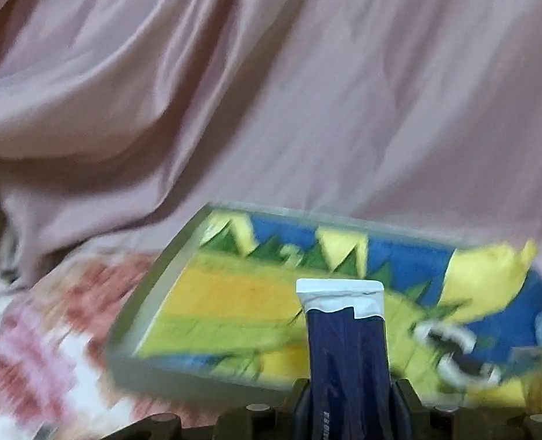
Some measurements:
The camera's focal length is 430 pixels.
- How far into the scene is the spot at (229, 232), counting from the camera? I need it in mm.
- Around 461 millimetres
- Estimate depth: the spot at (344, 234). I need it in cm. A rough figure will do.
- Around 46 centimetres
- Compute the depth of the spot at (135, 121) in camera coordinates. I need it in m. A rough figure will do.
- Around 0.41 metres
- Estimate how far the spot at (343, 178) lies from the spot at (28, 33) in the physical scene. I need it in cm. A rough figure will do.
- Around 44 centimetres
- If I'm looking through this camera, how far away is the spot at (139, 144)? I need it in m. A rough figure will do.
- Around 0.45 metres
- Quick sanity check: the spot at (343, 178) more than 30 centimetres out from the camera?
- Yes
